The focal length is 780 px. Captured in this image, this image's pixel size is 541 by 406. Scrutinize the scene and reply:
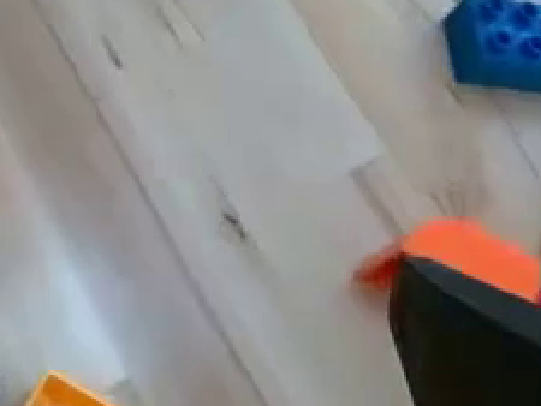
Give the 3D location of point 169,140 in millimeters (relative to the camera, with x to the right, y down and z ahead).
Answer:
(-37, -23, 279)

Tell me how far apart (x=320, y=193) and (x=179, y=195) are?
0.179 ft

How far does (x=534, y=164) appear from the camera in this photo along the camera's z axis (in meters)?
0.340

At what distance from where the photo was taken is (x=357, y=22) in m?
0.334

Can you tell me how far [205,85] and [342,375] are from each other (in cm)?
11.4

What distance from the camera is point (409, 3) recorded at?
35.0 centimetres

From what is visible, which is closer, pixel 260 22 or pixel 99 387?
pixel 99 387

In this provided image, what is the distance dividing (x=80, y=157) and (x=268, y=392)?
9.9 cm

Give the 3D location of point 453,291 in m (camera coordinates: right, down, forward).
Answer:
(0.020, 0.010, 0.096)

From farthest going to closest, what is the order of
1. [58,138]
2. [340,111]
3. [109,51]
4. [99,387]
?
[340,111] → [109,51] → [58,138] → [99,387]

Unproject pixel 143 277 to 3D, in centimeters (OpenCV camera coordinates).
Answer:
(-4.2, 2.4, 25.6)

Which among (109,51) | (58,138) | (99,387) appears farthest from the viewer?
(109,51)

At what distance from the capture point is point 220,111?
0.958 feet

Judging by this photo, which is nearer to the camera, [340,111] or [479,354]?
[479,354]

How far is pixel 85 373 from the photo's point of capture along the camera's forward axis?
9.35 inches

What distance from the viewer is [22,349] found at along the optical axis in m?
0.233

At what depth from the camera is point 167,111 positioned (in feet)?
0.929

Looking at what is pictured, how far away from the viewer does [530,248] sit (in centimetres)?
32.2

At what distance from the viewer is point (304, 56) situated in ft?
1.040

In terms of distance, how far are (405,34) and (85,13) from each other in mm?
137

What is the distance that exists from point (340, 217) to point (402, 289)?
18.5cm

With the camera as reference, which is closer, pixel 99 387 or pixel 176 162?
pixel 99 387

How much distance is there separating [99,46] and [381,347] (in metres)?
0.146
